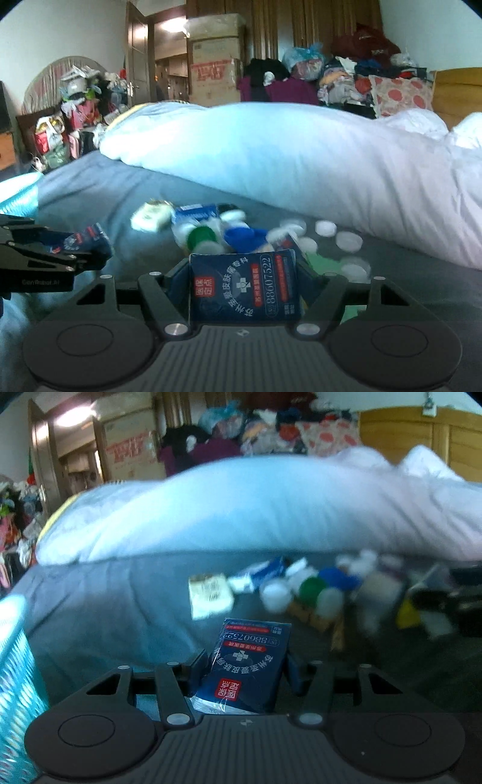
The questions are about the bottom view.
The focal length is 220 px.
- nearer the camera, point 155,438 or point 84,625: point 84,625
- estimated depth of point 191,602: 290 mm
- dist point 84,625 to point 280,517: 418 mm
- foreground pick, point 280,517 vs point 417,668: point 417,668
- point 111,586 depth: 400 mm
